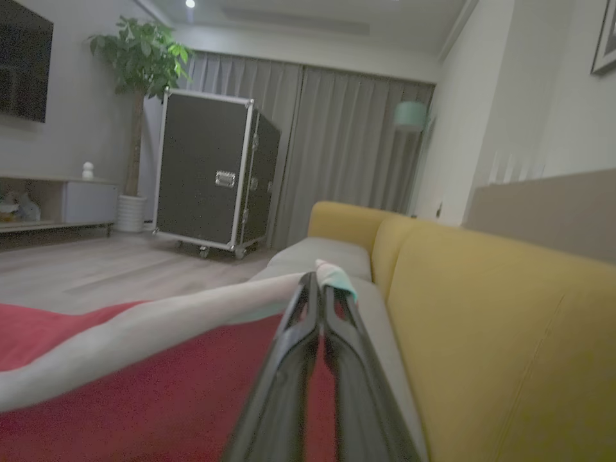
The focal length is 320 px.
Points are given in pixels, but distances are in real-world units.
Distance between pixel (215, 39) and pixel (11, 204) please
Tell me briefly.
~2.60 metres

Which of pixel (181, 135) and pixel (384, 201) is the camera farther from? Answer in a sentence.
Pixel (384, 201) is farther.

Between pixel (111, 111) and pixel (183, 159), which is further from where the shot was taken? Answer in a sentence.
The more distant is pixel (111, 111).

How far is pixel (34, 221) from me, looking through this camera? Answer in a sentence.
Its depth is about 2.29 metres.

From the camera, how far is pixel (215, 39)? Answer in a sentence.
It's about 3.62 metres away.

What's the camera's distance to pixel (11, 204)? Tell me briefly.
Estimated at 2.15 metres.

What is the distance between pixel (111, 111) and pixel (183, 159), measured point to point? Answer in a sentence.
My estimate is 1.12 metres.

From pixel (34, 221), how far is pixel (384, 201)? Tell me briefly.
Around 3.08 metres.

